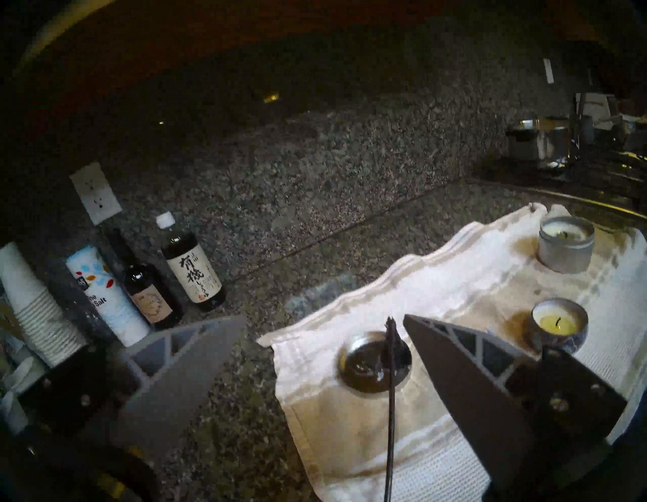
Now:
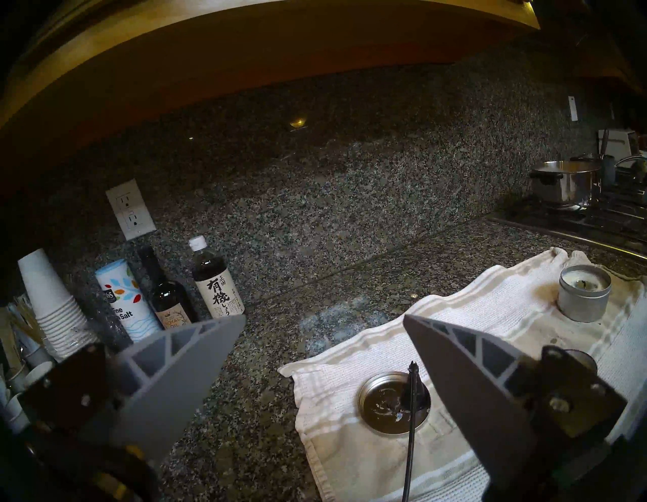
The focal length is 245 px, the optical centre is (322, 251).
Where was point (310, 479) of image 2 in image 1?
[292, 447]
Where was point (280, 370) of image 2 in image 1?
[259, 340]
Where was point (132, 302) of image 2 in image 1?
[105, 287]
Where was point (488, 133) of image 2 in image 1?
[462, 93]
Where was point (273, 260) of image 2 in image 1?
[248, 234]
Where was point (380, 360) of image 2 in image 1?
[359, 322]
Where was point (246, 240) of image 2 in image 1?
[217, 215]
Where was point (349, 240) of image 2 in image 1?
[325, 209]
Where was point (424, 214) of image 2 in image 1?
[401, 179]
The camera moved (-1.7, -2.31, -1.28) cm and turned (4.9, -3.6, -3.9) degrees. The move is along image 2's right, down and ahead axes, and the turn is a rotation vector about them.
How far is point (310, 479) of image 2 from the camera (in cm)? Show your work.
In image 1: (292, 447)
Lens distortion: too large to triangulate
Estimated depth: about 21.1 cm
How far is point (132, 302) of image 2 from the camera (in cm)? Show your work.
In image 1: (105, 287)
Lens distortion: too large to triangulate
Estimated depth: about 43.6 cm
